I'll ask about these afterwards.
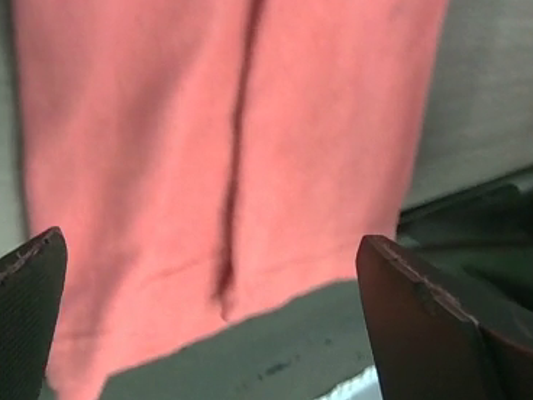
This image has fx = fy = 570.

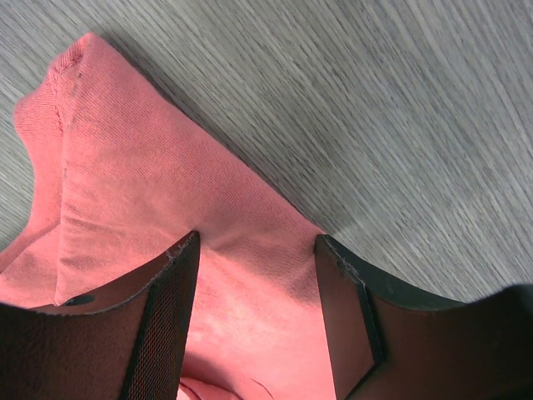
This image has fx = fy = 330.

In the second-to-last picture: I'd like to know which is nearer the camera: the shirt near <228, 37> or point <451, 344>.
Of point <451, 344> and the shirt near <228, 37>, the one nearer the lens is point <451, 344>.
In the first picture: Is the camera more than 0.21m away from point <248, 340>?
yes
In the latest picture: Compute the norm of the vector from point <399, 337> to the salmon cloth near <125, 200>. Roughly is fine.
The vector from point <399, 337> to the salmon cloth near <125, 200> has a length of 0.12m.
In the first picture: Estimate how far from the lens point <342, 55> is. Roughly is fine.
The depth of point <342, 55> is 0.27m.
